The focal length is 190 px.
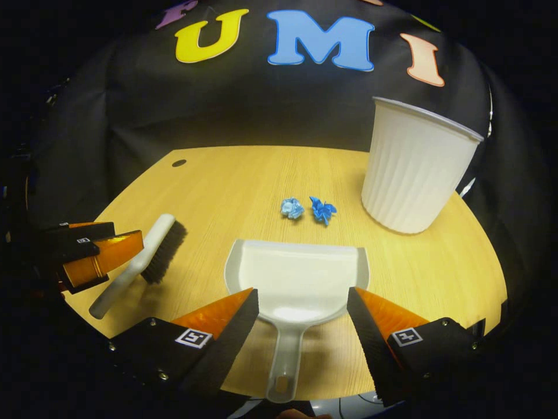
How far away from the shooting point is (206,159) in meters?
0.555

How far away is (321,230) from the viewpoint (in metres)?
0.343

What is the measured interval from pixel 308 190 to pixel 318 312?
0.304 meters

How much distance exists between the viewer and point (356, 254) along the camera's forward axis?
0.282 meters

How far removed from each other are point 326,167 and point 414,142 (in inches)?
13.09

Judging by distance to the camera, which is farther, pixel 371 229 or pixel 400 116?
pixel 371 229

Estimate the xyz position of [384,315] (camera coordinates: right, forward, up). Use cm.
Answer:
(6.2, 8.3, -7.5)

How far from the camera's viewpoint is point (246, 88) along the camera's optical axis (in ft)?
1.461

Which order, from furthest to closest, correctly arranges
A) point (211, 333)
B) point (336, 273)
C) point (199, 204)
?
1. point (199, 204)
2. point (336, 273)
3. point (211, 333)

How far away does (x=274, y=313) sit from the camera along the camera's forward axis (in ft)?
0.732

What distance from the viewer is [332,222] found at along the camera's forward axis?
0.359 meters

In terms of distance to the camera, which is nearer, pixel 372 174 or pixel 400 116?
pixel 400 116

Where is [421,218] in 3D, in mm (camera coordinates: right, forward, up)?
(268, 277, -18)

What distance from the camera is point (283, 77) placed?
410mm

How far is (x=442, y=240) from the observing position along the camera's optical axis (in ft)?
1.006

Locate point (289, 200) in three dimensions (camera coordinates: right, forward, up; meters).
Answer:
(0.019, 0.361, 0.020)

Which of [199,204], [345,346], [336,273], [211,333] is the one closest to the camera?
[211,333]

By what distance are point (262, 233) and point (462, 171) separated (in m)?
0.374

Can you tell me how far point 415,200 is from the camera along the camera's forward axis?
0.253 metres

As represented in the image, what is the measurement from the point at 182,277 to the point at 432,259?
0.476 metres

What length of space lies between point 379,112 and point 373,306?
0.982 feet

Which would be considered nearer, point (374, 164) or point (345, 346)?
point (345, 346)

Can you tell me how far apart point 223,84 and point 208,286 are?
0.595 metres
